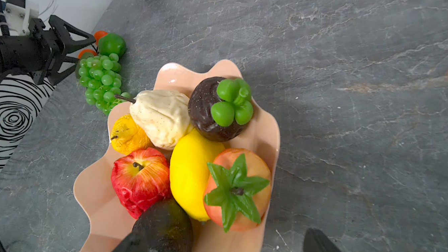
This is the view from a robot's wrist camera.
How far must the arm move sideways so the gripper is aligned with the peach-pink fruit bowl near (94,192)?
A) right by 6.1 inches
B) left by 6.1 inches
B) left by 6.1 inches
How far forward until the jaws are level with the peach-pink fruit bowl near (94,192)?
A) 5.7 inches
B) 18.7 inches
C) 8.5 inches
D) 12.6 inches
A) 5.7 inches
